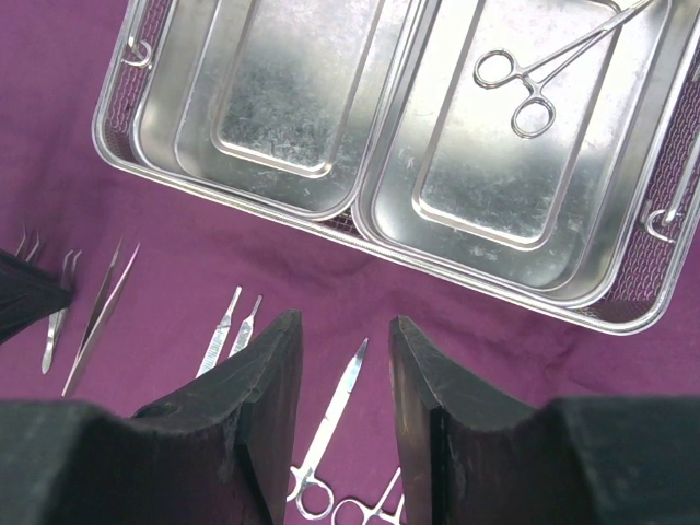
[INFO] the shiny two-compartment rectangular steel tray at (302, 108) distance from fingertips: 23.3cm.
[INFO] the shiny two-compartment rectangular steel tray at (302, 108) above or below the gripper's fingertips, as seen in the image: Above.
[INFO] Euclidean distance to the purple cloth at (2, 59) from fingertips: 40.4cm.
